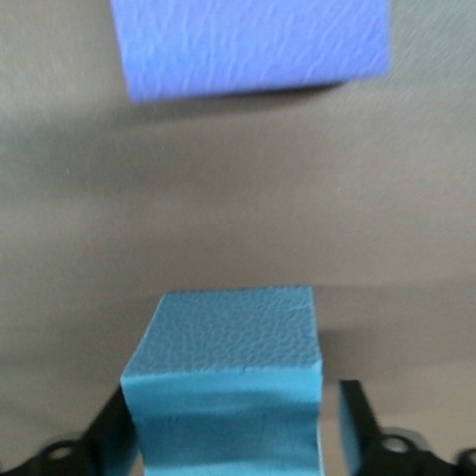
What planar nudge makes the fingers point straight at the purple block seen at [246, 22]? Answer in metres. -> 0.005 to the right, 0.111 up
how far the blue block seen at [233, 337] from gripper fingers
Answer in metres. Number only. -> 0.041
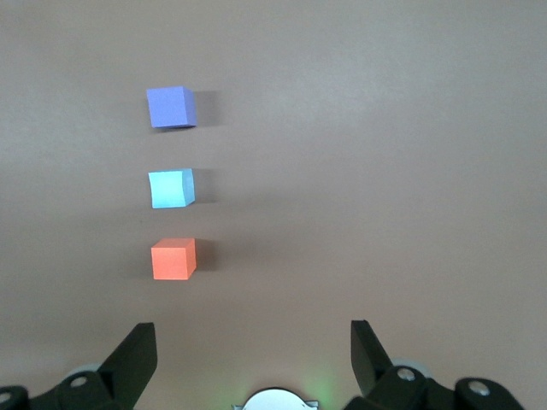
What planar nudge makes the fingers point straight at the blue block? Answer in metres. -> 0.159 to the left, 0.043 up
